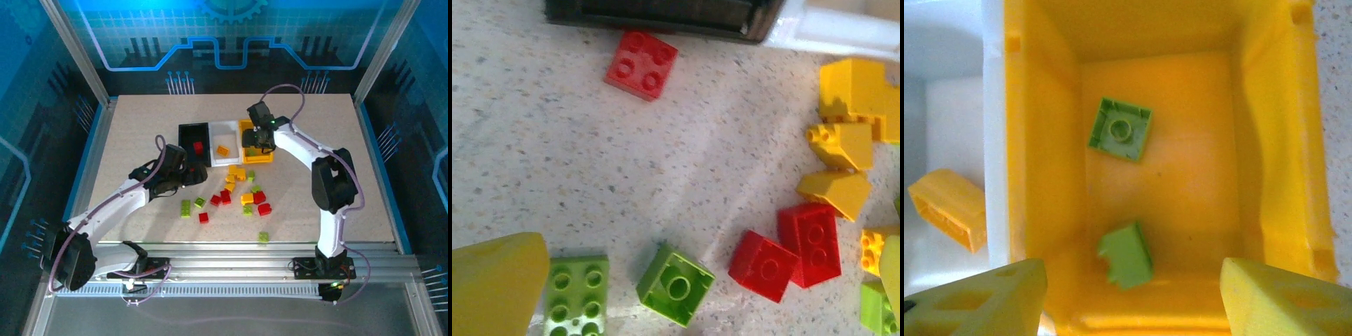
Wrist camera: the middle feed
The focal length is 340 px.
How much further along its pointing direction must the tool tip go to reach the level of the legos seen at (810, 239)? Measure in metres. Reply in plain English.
The forward offset of the legos seen at (810, 239) from the gripper's fingertips along the tool axis is 0.097 meters.
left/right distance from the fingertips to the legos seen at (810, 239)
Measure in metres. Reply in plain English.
The side offset from the fingertips to the legos seen at (810, 239) works out to 0.064 meters right.
